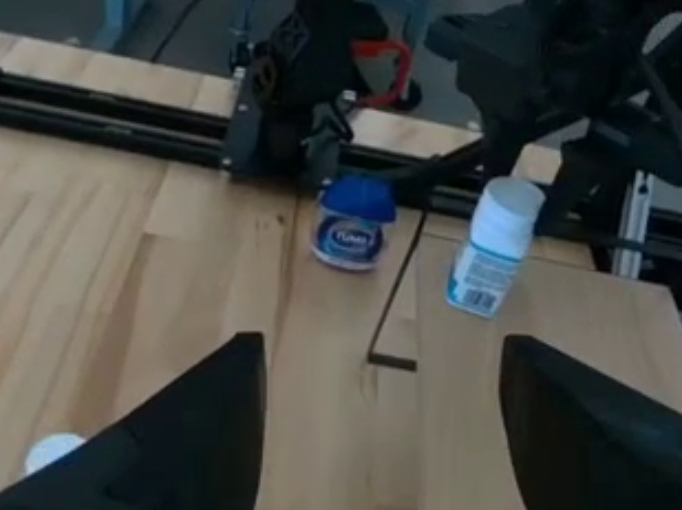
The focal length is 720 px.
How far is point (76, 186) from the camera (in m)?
0.721
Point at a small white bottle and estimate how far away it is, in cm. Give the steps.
Pixel: (508, 208)
Edges: (470, 310), (520, 180)
Size in the image = sqrt((520 - 470)**2 + (310 - 180)**2) = 139 px
True size ~ 9.2 cm
Distance from the camera = focal length * true size / size in the image = 720 * 9.2 / 139 = 47.7 cm
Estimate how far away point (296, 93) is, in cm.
70.8
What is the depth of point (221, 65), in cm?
273.0
